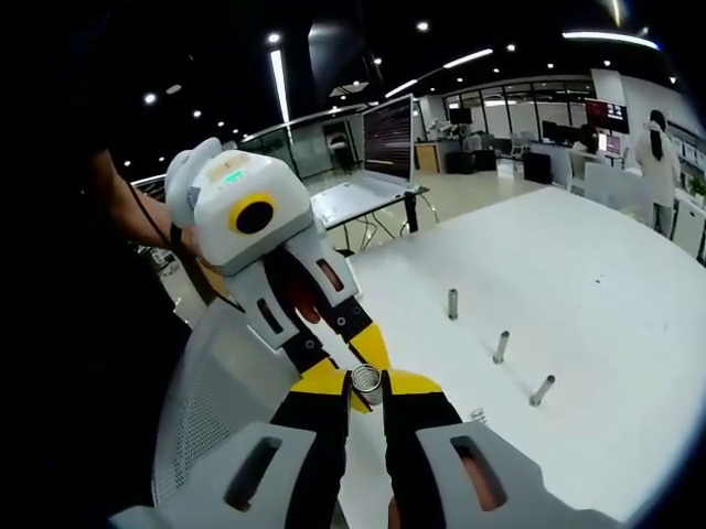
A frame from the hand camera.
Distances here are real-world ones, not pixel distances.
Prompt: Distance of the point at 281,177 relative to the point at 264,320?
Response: Approx. 0.086 m.

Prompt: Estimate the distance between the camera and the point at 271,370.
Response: Approx. 0.315 m.

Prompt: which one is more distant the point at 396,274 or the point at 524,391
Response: The point at 396,274.

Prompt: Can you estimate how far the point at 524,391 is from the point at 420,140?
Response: Approx. 5.887 m.

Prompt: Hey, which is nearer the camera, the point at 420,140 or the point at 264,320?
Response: The point at 264,320.

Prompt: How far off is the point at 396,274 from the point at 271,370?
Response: Approx. 0.325 m.

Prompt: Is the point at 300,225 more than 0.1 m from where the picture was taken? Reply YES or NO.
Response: YES.

